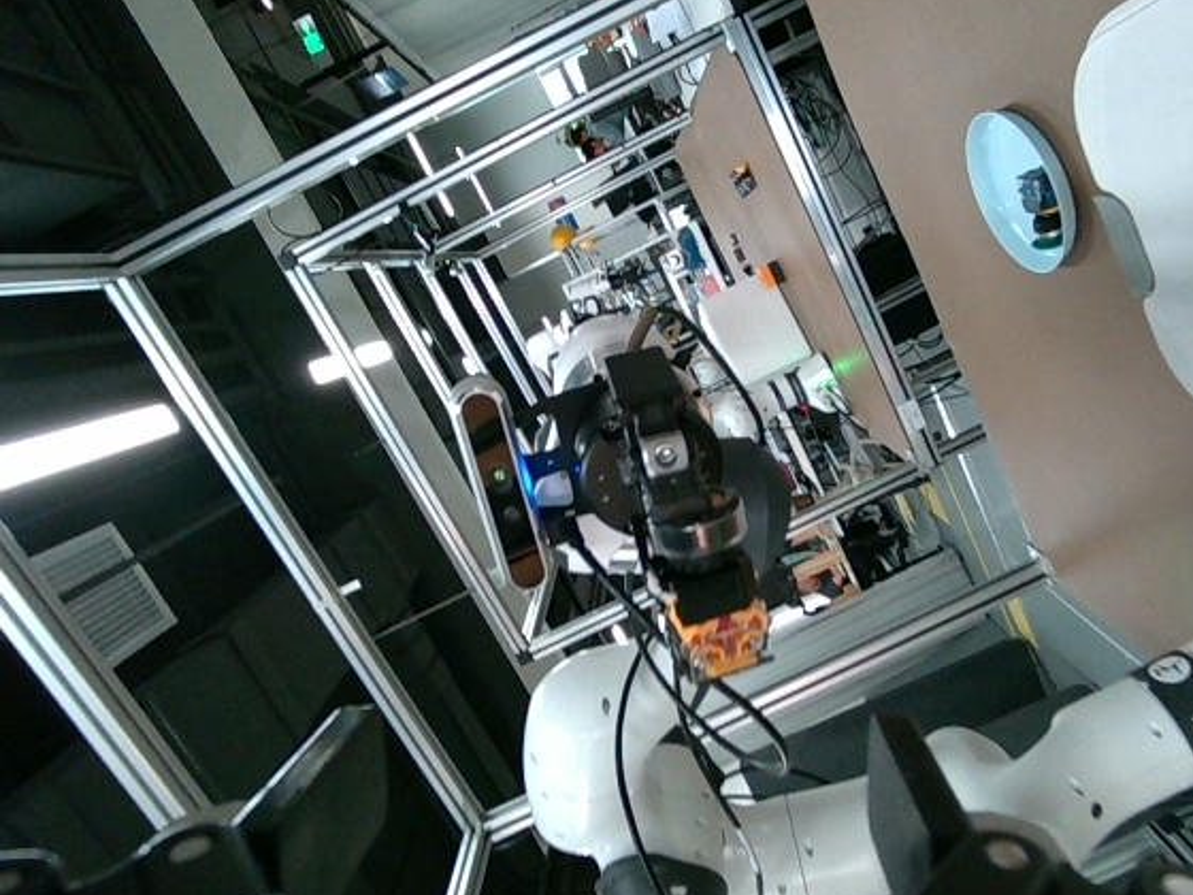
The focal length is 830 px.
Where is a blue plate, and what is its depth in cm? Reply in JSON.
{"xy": [1019, 182], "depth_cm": 85.2}
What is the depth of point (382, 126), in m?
1.26
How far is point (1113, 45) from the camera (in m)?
0.41
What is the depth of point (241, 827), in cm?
11.2
